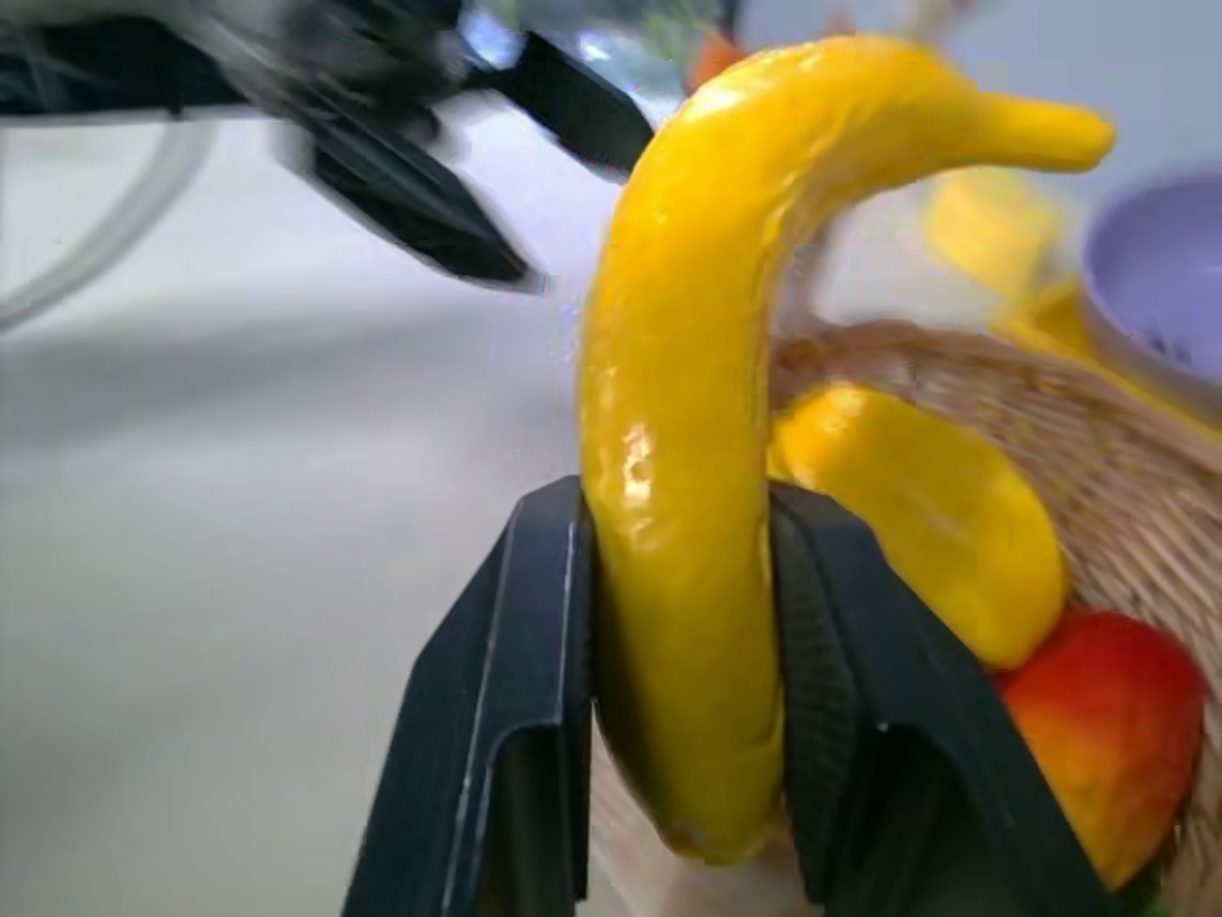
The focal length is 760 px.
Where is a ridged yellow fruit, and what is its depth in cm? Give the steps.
Location: (961, 524)
Edges: (813, 395), (1058, 617)
Apparent span = √((1058 − 813)² + (617 − 395)²) = 331 px
Actual span ≈ 9.4 cm
Distance = focal length × actual span ÷ apparent span = 760 × 9.4 ÷ 331 = 21.6 cm
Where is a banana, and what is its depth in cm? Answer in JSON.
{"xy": [804, 128], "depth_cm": 8.7}
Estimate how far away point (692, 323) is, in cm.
7.8
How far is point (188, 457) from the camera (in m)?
0.315
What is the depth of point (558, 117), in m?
0.247
